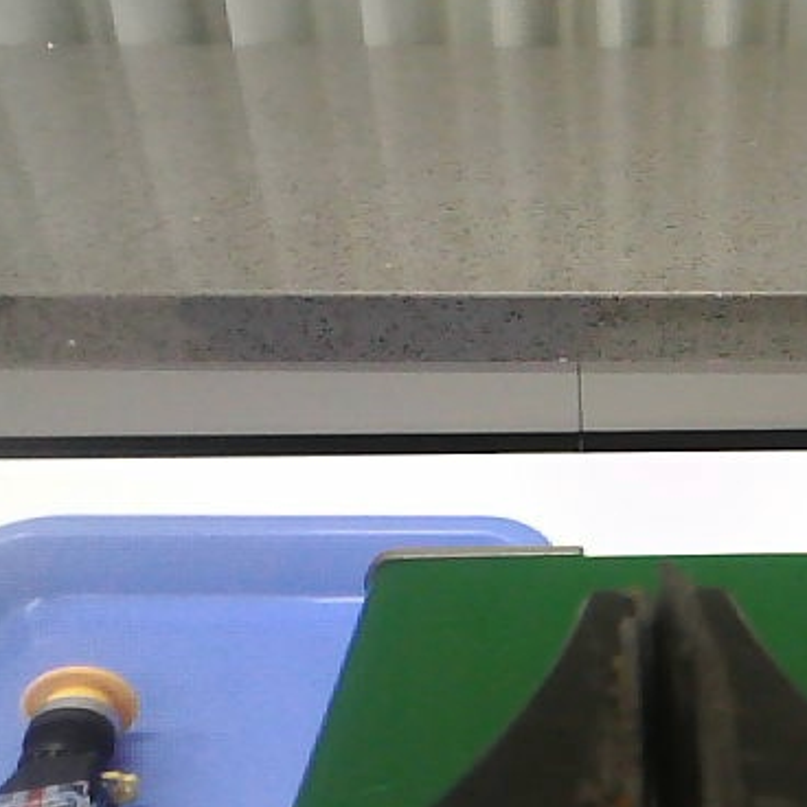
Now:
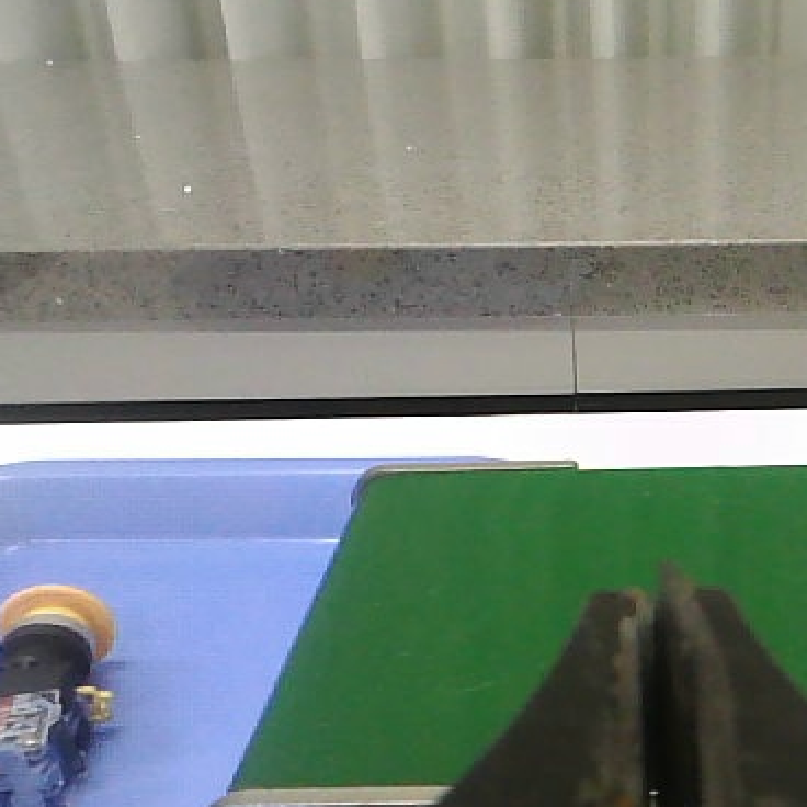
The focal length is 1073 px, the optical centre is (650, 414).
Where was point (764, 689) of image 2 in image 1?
on the gripper
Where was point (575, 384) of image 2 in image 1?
[581, 423]
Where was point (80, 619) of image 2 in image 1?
[103, 699]
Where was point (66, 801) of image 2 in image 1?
out of view
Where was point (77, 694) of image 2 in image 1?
[103, 779]
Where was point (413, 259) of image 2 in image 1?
[421, 307]
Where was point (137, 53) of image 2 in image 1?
[138, 38]
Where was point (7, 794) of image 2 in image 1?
out of view
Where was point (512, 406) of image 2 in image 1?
[518, 443]
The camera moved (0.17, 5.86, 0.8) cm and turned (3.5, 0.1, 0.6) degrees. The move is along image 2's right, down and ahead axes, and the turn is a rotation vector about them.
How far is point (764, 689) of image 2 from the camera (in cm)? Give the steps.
Same point in image 1: it moves with the camera, so can't triangulate
Estimated depth ≈ 9.4 cm
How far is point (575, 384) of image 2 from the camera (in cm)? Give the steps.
Same point in image 1: (581, 423)
Lens distortion: small
With the camera's turn undone = (581, 423) rotated by (-3.5, -0.1, -0.6) degrees = (579, 489)
Parallax in y = 489 - 384 = 105 px
Pixels from centre = 489 - 414 = 75 px
Depth = (focal length · move down - pixels from centre · move ahead) / parallax = (1073 · 5.86 - 75 · 0.8) / 105 = (6287.78 - 60) / 105 = 6227.78 / 105 = 59.3 cm
